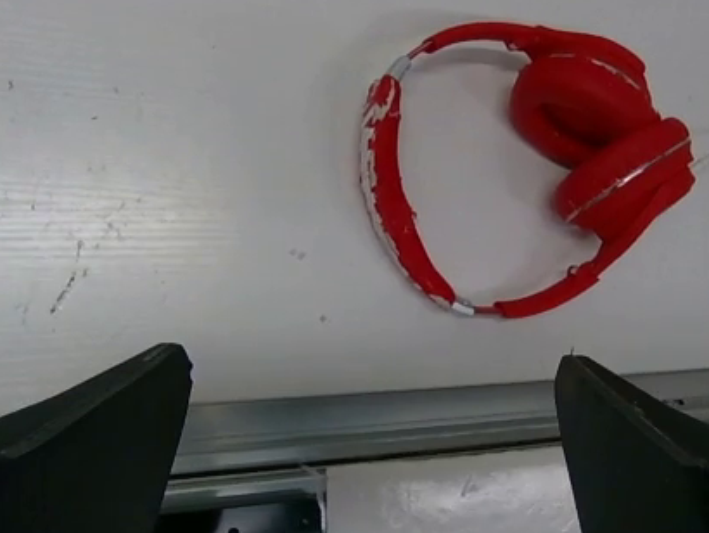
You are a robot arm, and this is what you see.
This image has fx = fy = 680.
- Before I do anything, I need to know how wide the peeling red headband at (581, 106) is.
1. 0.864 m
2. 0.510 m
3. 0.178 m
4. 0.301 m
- 3. 0.178 m
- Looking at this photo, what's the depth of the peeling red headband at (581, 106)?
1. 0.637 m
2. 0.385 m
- 2. 0.385 m
